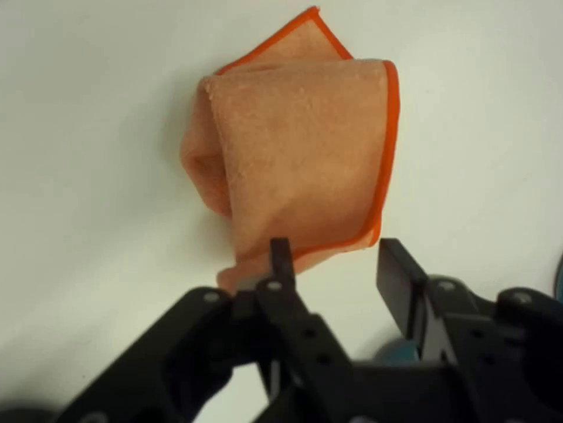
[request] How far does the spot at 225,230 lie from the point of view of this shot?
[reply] 0.294 m.
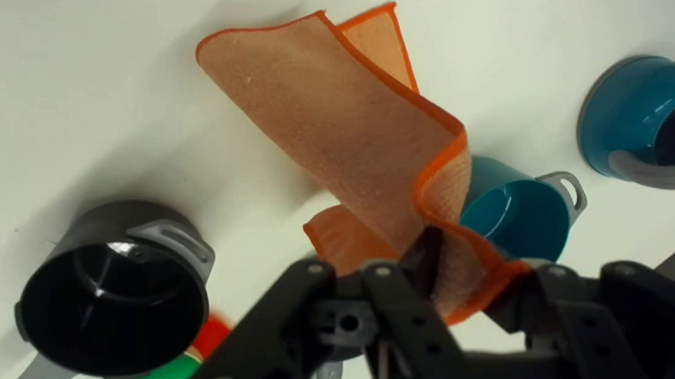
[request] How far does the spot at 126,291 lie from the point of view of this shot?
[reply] 0.382 m.
